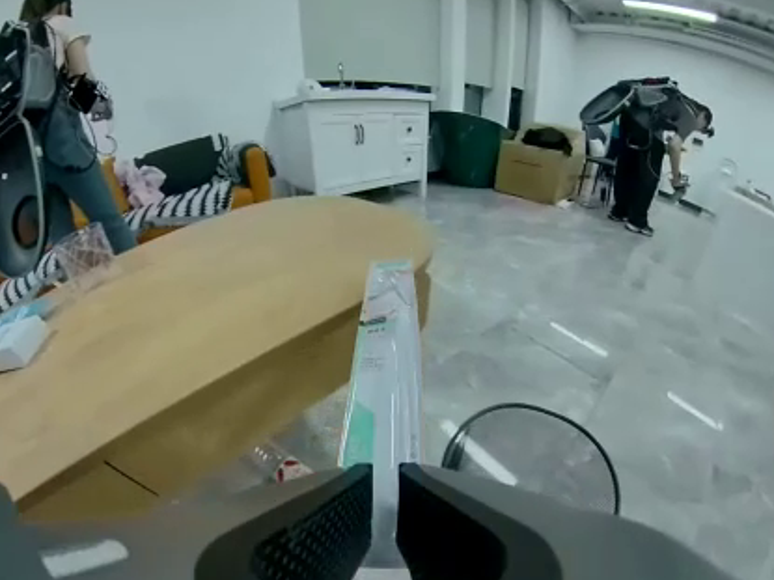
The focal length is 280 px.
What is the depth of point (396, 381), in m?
0.140
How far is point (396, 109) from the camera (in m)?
1.603
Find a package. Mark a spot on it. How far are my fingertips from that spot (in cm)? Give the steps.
Where the fingertips would meet: pixel (373, 463), depth ≈ 10.7 cm
Package: pixel (383, 355), depth ≈ 14.9 cm
Ahead = object depth - fingertip depth = 14.9 - 10.7 = 4.2 cm
Right of the fingertips ≈ 0.3 cm
Down from the fingertips ≈ -4.0 cm
Straight-line distance = sqrt(ahead^2 + right^2 + down^2) = sqrt(4.2^2 + 0.3^2 + (-4.0)^2) = 5.8 cm
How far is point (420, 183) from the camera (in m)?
2.084
